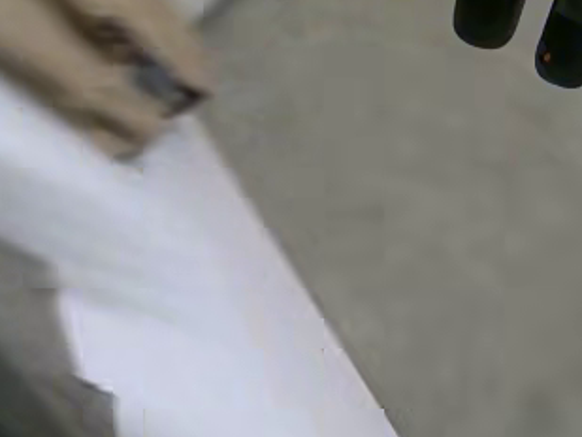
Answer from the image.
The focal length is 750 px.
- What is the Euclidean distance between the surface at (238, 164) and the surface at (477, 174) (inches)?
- Somewhere around 10.7 in.
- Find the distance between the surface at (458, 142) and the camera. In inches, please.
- I'd say 27.7 in.
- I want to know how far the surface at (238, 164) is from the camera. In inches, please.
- The camera is 32.7 in from the surface at (238, 164).
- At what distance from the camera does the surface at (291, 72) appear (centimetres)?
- I'd estimate 83.9 cm.
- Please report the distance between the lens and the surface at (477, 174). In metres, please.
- That's 0.682 m.
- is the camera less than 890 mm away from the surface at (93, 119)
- yes
